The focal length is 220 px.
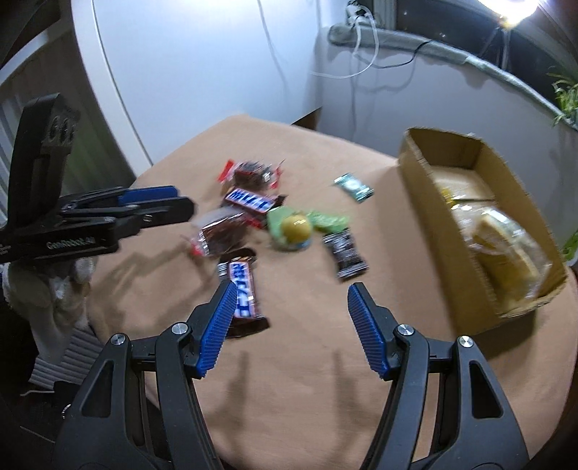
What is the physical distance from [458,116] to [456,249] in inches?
22.06

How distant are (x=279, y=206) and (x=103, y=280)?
0.255 meters

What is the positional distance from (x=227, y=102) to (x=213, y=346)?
50.8 cm

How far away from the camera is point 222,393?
140mm

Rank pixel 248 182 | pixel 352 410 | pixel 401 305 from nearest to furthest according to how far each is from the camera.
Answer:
1. pixel 352 410
2. pixel 401 305
3. pixel 248 182

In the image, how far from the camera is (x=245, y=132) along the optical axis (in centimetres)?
38.7

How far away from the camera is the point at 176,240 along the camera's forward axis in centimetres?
24.2

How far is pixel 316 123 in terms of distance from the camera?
0.813 m

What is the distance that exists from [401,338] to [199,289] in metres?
0.189

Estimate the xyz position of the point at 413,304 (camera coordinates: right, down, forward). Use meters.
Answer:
(0.113, 0.071, 0.174)

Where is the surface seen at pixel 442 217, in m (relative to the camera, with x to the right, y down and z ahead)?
(0.144, -0.010, 0.176)

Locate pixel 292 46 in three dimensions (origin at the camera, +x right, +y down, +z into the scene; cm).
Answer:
(0.6, -51.9, 47.7)

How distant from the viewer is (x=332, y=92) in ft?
2.207

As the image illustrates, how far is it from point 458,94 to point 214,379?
0.769 metres

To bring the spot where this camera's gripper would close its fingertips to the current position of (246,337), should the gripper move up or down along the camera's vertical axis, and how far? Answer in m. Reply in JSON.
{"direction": "down", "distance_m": 0.057}

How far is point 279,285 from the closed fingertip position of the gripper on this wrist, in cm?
7.5

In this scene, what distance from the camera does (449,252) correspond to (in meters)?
0.169

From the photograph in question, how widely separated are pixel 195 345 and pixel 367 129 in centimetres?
79.7

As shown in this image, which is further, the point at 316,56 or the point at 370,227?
the point at 316,56

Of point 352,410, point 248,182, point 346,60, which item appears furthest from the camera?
point 346,60

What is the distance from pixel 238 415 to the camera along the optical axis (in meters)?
0.128

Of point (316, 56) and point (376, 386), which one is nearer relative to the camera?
point (376, 386)

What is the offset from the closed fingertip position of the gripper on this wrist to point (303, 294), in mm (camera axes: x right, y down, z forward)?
(11, 23, 65)

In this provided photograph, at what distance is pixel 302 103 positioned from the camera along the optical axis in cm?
65.3

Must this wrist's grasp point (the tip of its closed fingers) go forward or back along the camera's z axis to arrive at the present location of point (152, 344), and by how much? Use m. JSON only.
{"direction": "back", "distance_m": 0.064}

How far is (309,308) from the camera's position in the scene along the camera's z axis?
185 mm

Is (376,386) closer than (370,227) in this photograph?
Yes
